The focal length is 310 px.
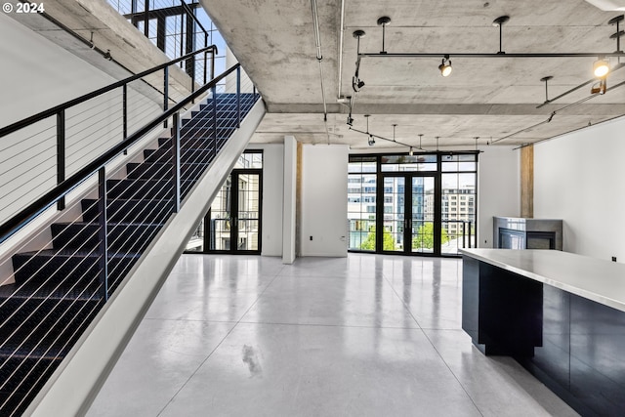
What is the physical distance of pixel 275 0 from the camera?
2.94 m

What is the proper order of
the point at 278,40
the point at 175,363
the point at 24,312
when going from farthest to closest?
1. the point at 278,40
2. the point at 175,363
3. the point at 24,312

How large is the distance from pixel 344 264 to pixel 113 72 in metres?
6.06

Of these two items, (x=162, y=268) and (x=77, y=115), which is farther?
(x=77, y=115)

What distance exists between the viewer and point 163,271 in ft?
7.33

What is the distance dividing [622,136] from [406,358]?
6.54 metres

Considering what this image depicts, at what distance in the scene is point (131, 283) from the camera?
1934 mm

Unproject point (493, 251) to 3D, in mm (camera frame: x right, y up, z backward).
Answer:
(1962, -465, -3379)

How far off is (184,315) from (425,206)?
24.8 feet

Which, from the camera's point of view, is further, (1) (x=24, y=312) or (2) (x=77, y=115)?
(2) (x=77, y=115)

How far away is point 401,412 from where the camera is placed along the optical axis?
2.18 meters

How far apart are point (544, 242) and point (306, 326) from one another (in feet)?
23.2

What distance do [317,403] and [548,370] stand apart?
1.86 m

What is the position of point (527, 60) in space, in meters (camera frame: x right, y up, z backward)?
(2.77, 1.91, -4.02)

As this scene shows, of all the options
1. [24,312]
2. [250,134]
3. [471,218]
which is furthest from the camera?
[471,218]

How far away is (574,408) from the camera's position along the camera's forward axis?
7.23 feet

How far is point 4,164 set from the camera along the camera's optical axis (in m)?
3.20

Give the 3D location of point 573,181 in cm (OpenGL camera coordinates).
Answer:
(606, 63, -724)

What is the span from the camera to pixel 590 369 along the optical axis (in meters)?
2.05

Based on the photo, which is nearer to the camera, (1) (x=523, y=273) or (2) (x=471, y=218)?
(1) (x=523, y=273)

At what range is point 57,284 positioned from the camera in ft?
6.93

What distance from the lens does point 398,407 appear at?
2.23 m

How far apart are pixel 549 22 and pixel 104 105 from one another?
18.6ft
